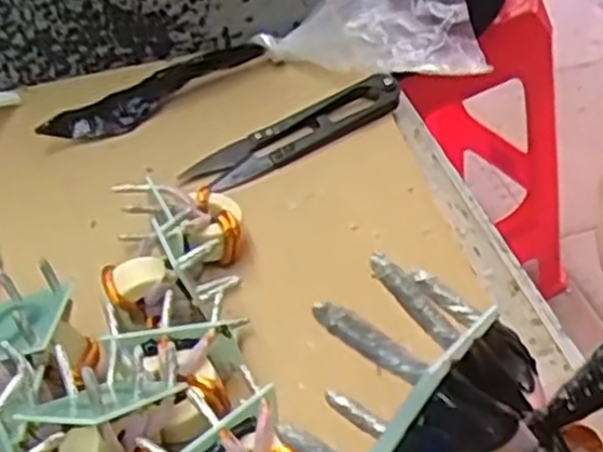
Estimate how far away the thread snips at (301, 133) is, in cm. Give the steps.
Edge pixels: (181, 184), (396, 80)
True span ~ 10.3 cm
Span in pixels = sqrt((396 - 181)**2 + (184 - 80)**2) = 239 px
Focal length ~ 800 px
Depth = focal length * true span / span in pixels = 800 * 10.3 / 239 = 34.5 cm
